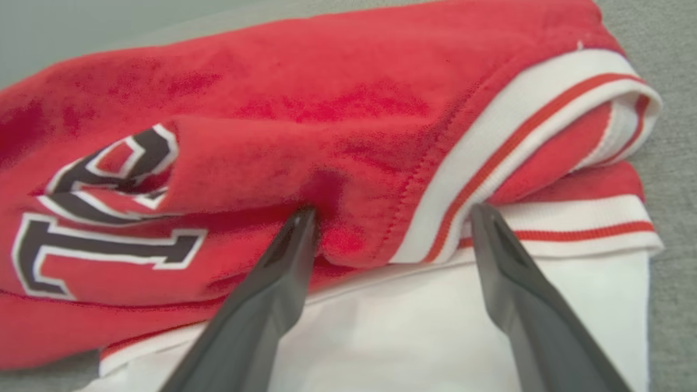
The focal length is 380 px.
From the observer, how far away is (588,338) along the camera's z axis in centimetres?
6.5

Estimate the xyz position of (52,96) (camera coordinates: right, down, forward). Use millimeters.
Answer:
(-105, -36, 141)

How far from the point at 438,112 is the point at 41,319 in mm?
132

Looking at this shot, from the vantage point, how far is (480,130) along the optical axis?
9.5 cm

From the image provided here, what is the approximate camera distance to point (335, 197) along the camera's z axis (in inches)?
4.00

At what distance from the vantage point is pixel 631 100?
99mm

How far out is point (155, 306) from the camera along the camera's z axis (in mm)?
116

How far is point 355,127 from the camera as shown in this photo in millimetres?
97

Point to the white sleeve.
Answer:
(388, 343)

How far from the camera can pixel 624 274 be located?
9.3 cm

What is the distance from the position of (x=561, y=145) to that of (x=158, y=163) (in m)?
0.111

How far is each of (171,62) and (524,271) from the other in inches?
5.06

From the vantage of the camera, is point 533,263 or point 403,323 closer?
point 533,263

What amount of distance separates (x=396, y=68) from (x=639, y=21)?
13.4cm

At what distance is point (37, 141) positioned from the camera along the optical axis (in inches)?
5.86

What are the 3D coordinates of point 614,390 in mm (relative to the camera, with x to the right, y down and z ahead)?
(41, 30, 56)

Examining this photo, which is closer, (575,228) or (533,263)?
(533,263)
